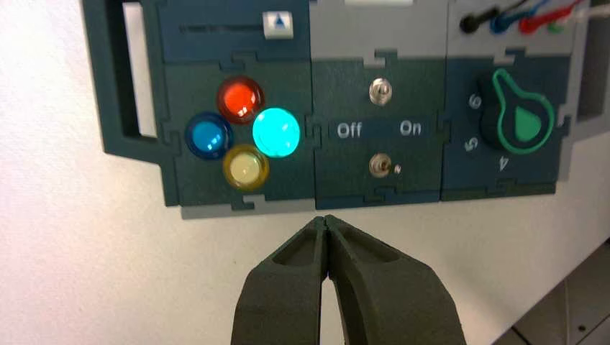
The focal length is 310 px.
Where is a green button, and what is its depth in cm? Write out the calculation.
Position in the image: (277, 132)
Edges: (276, 107), (276, 157)
Size in the image = 157 - 107 = 50 px
Actual size ≈ 3.5 cm
Depth = focal length * actual size / size in the image = 310 * 3.5 / 50 = 21.7 cm
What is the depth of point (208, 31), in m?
0.206
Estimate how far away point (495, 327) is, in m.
0.376
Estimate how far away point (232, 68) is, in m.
0.212
